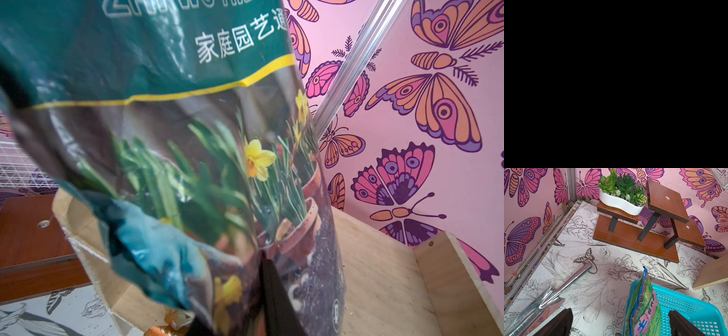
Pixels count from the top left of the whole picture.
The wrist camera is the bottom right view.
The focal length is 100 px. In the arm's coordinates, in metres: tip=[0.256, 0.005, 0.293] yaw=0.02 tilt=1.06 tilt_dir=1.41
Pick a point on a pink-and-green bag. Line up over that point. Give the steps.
Pink-and-green bag: at (644, 318)
Going straight down, the gripper lands at: (594, 323)
Gap right in the image ≈ 0.079 m
Gap up in the image ≈ 0.004 m
Image right, in the arm's axes = (cos(yaw), sin(yaw)) = (cos(0.02), sin(0.02)) = (1.000, 0.020)
Image up, in the arm's axes = (-sin(yaw), cos(yaw)) = (-0.020, 1.000)
Move = gap right × image right + gap up × image up = 0.079 × (1.000, 0.020) + 0.004 × (-0.020, 1.000) = (0.079, 0.006) m
Goal = tip + move = (0.256, 0.005) + (0.079, 0.006) = (0.335, 0.011) m
Distance to move = √(0.079² + 0.006²) = 0.079 m
Already lined up (within 0.02 m)? 0.079 ≥ 0.02, so no
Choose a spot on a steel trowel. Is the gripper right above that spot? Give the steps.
Steel trowel: at (550, 297)
Going straight down, the gripper lands at: (594, 323)
Gap right in the image ≈ -0.136 m
Gap up in the image ≈ 0.062 m
Image right, in the arm's axes = (cos(yaw), sin(yaw)) = (cos(0.02), sin(0.02)) = (1.000, 0.020)
Image up, in the arm's axes = (-sin(yaw), cos(yaw)) = (-0.020, 1.000)
Move = gap right × image right + gap up × image up = -0.136 × (1.000, 0.020) + 0.062 × (-0.020, 1.000) = (-0.137, 0.059) m
Goal = tip + move = (0.256, 0.005) + (-0.137, 0.059) = (0.119, 0.064) m
Distance to move = √((-0.137)² + 0.059²) = 0.149 m
Lined up (within 0.02 m)? 0.149 ≥ 0.02, so no
